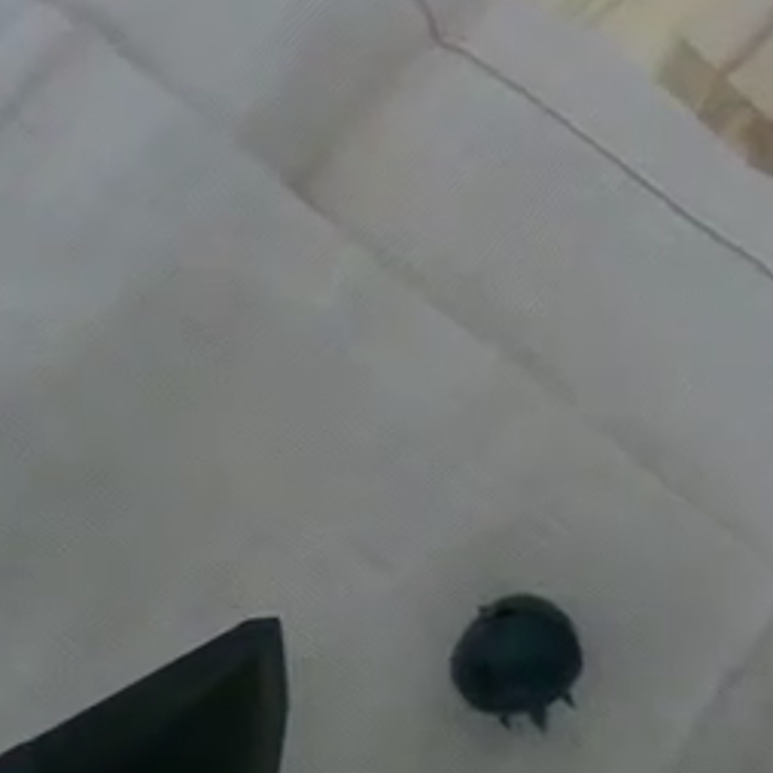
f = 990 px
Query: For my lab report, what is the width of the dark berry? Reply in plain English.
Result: Just about 16 millimeters.
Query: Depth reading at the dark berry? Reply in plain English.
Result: Around 119 millimeters.
